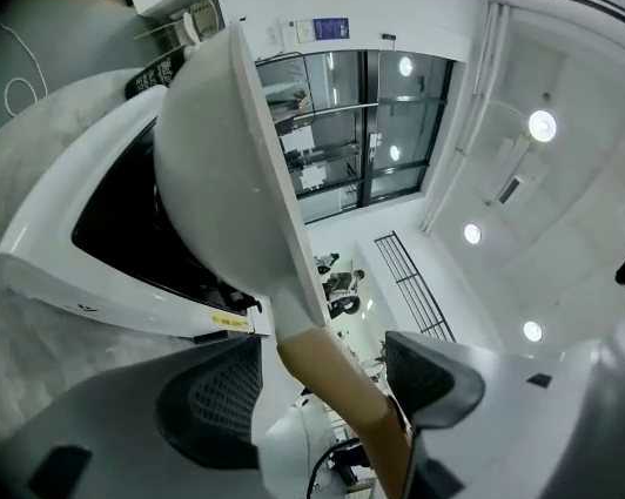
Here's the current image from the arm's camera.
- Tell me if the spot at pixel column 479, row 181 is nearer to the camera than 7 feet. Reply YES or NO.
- NO.
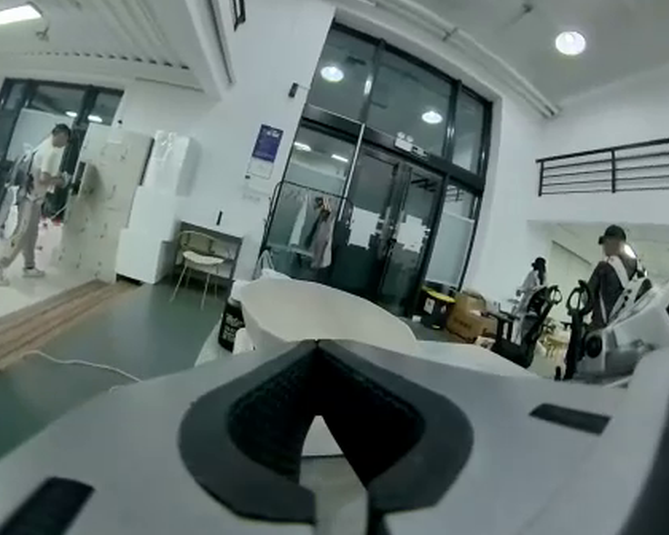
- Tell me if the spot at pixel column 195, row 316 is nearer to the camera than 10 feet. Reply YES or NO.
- YES.
